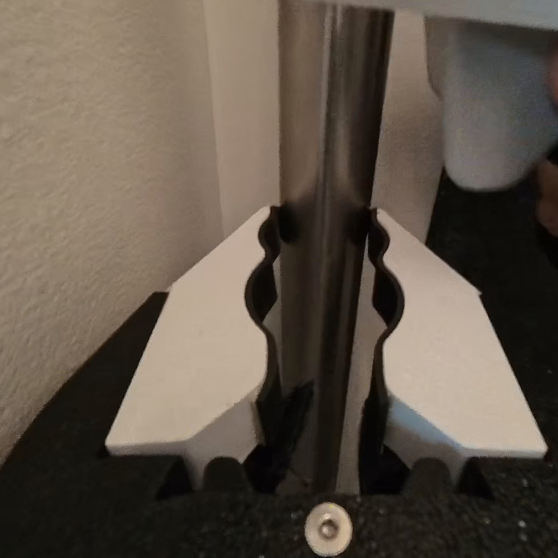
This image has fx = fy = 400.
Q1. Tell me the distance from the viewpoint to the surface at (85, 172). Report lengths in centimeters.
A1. Relative to the camera, the surface at (85, 172) sits at a depth of 9.1 centimeters.

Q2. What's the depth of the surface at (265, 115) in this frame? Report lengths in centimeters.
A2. The estimated depth of the surface at (265, 115) from the camera is 17.2 centimeters.

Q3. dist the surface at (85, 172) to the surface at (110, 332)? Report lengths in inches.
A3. As the crow flies, the surface at (85, 172) to the surface at (110, 332) is 1.6 inches.

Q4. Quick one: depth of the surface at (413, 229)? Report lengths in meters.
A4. The surface at (413, 229) sits 0.203 meters from the camera.

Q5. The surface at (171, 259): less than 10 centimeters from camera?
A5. Nope

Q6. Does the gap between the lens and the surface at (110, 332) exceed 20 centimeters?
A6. Nope

